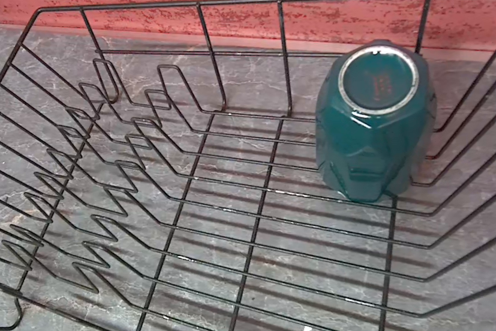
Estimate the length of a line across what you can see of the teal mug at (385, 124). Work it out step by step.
Physical size: about 7.5 cm
Endpoints: (316, 106), (429, 136)
Size in the image = sqrt((429 - 316)^2 + (136 - 106)^2) = 117 px
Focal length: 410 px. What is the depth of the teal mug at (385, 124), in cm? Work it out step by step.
Distance from the camera = focal length * physical size / size in the image = 410 * 7.5 / 117 = 26.3 cm
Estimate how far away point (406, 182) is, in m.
0.319
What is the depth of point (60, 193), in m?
0.470
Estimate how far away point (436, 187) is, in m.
0.353
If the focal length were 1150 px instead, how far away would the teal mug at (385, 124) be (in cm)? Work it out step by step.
Distance from the camera = focal length * physical size / size in the image = 1150 * 7.5 / 117 = 73.7 cm
